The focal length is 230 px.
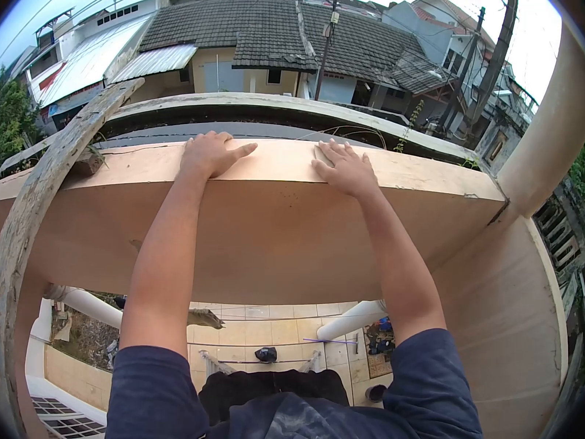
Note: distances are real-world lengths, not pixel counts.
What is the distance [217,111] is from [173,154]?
2.591 feet

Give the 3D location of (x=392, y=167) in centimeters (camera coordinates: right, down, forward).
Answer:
(24.5, -12.5, 49.9)

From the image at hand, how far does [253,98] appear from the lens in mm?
1141

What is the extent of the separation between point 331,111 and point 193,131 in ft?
2.54

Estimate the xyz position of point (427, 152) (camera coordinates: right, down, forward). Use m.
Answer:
(0.811, -0.398, 1.126)

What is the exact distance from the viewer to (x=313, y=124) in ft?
3.64

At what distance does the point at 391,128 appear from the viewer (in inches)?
45.79

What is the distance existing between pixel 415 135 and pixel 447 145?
34.9 cm

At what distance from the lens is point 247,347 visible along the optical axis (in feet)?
9.31

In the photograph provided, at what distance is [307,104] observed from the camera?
3.696 feet

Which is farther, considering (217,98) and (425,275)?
(217,98)

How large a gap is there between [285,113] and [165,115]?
685 mm

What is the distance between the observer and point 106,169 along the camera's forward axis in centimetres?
37.3

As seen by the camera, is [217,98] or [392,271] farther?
[217,98]

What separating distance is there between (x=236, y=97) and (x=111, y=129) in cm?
80.4

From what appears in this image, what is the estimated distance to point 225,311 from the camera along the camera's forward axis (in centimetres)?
342.1

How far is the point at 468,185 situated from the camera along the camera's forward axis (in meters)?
0.53

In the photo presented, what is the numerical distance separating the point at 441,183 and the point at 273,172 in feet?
1.44

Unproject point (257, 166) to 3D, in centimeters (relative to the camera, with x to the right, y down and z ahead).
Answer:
(-6.8, -10.5, 43.3)

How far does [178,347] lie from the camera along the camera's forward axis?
0.23 metres
